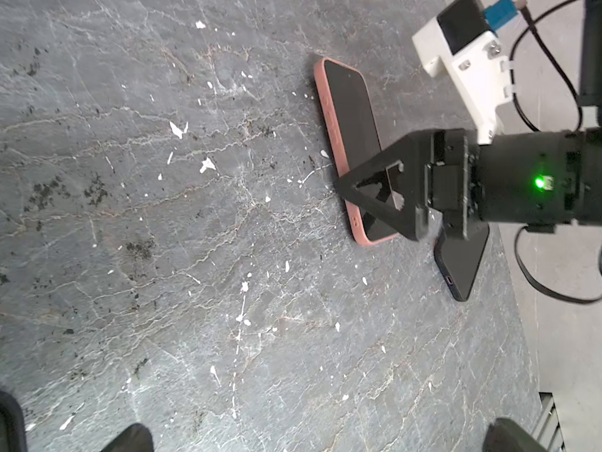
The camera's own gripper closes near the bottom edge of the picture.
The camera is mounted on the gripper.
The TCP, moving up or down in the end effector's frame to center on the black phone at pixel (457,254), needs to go 116 mm down.
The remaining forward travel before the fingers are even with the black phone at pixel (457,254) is 314 mm.
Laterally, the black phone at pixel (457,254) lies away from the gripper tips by 161 mm to the right.
